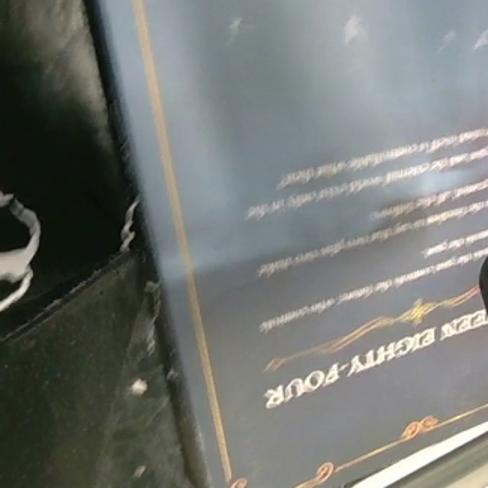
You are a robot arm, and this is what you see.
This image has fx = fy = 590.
Q1. In the photo, does the dark blue-grey book near (362, 26) appear to the left of the hand? Reply YES or NO.
A1. NO

Q2. How much approach distance remains between the fingertips and the dark blue-grey book near (362, 26)? Report lengths in cm. Tell me briefly.
A2. The dark blue-grey book near (362, 26) is 4 cm ahead.

